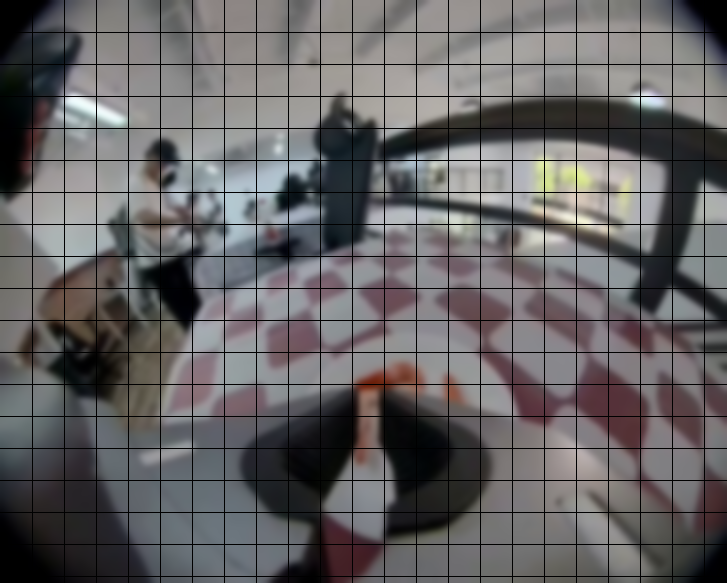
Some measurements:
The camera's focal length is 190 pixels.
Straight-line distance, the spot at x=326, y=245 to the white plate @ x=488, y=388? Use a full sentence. The spot at x=326, y=245 and the white plate @ x=488, y=388 sit about 85.9 centimeters from each other.
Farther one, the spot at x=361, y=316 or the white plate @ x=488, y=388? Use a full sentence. Comparing how far the spot at x=361, y=316 and the white plate @ x=488, y=388 are from the camera, the farther is the spot at x=361, y=316.
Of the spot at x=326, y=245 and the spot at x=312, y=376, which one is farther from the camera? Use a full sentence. Between the spot at x=312, y=376 and the spot at x=326, y=245, the one lying at greater depth is the spot at x=326, y=245.
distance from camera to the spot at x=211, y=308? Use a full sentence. The z-distance from the camera to the spot at x=211, y=308 is 31.7 centimeters.
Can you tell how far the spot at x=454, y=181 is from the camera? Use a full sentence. The spot at x=454, y=181 sits 445.5 centimeters from the camera.
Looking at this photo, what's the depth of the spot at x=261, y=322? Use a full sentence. The camera's distance to the spot at x=261, y=322 comes out to 25.1 centimeters.
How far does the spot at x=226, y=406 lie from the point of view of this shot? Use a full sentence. In camera coordinates, the spot at x=226, y=406 has a depth of 14.3 centimeters.
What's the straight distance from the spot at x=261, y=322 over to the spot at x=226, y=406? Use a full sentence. The spot at x=261, y=322 and the spot at x=226, y=406 are 12.7 centimeters apart.
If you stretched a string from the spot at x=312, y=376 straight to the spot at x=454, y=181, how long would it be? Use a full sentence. Measured point to point, the spot at x=312, y=376 and the spot at x=454, y=181 are 586.1 centimeters apart.
